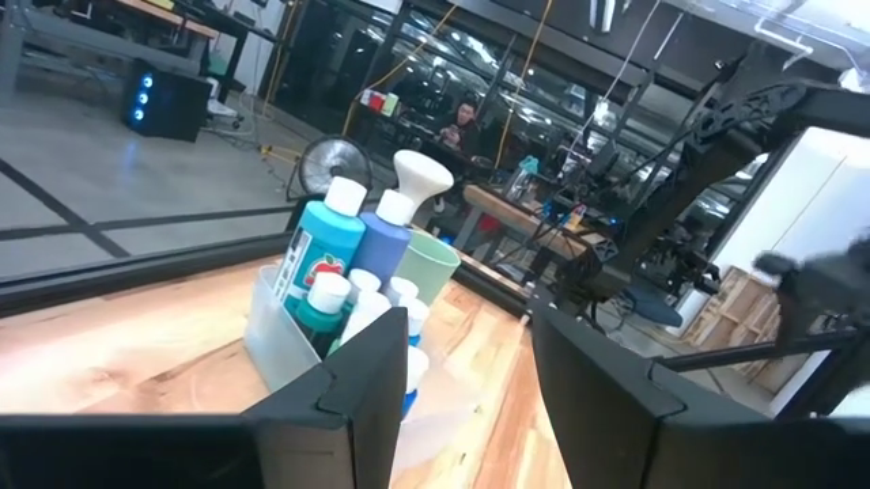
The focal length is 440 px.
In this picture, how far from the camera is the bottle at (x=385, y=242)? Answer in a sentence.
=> The bottle at (x=385, y=242) has a depth from the camera of 0.37 meters.
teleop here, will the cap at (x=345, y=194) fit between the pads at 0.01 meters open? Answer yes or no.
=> No.
